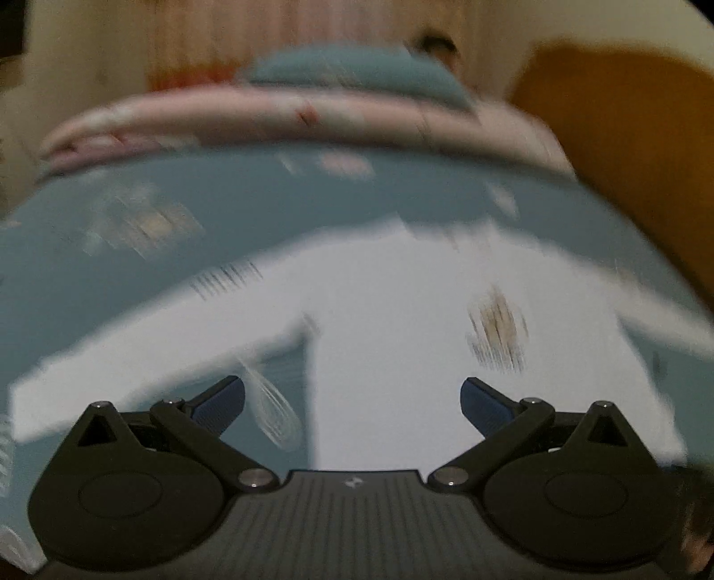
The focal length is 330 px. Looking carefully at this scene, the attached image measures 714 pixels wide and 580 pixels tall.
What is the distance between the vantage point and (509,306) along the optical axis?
1.394 ft

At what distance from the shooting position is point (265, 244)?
19.33 inches

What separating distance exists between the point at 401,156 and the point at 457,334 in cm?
67.7

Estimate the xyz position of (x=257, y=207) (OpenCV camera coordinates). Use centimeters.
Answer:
(-17.9, -17.4, 58.1)

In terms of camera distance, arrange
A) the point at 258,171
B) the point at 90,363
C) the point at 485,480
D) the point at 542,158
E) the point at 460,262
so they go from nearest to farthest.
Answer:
the point at 485,480 < the point at 90,363 < the point at 460,262 < the point at 258,171 < the point at 542,158

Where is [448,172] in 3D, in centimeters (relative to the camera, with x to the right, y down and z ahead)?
(25.7, -34.8, 82.4)

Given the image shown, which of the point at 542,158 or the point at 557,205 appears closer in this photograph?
the point at 557,205

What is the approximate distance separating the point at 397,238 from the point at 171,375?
1.261 feet

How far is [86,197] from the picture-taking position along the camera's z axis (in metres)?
0.609

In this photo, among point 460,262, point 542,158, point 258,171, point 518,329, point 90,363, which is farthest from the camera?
point 542,158

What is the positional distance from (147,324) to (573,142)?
1457 mm

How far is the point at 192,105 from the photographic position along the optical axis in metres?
0.762

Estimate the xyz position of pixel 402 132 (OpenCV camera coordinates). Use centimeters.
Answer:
(13.7, -47.7, 84.7)

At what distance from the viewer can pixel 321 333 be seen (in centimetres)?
36.5

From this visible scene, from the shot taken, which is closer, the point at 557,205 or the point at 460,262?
the point at 460,262

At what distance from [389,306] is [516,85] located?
1694 mm

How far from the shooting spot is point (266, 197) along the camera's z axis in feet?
2.023

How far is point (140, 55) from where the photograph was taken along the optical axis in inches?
62.54

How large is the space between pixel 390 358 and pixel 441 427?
9.4 centimetres

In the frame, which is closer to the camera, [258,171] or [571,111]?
[258,171]

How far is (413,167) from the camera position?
818mm

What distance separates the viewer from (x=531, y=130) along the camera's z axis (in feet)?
2.972

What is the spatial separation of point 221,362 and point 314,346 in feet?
0.331
